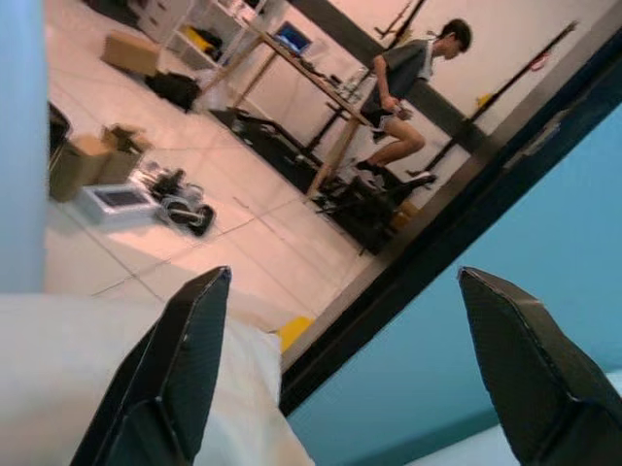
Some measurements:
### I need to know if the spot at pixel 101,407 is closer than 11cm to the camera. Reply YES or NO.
YES

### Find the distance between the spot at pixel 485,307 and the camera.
9.5cm.

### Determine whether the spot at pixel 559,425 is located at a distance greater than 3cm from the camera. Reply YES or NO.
YES

